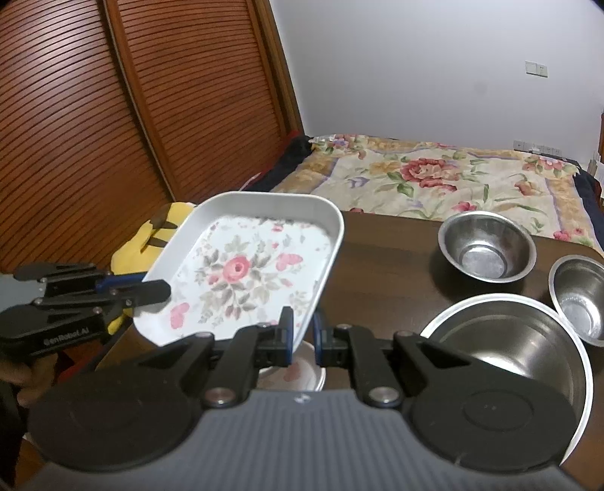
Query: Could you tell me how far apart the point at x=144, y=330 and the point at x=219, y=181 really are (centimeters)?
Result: Approximately 95.7 cm.
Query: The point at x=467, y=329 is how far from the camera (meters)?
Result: Maybe 0.211 m.
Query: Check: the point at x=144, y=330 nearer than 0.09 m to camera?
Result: no
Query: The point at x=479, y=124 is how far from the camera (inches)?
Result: I'd say 60.6 in.
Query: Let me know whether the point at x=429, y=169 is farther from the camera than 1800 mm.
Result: no
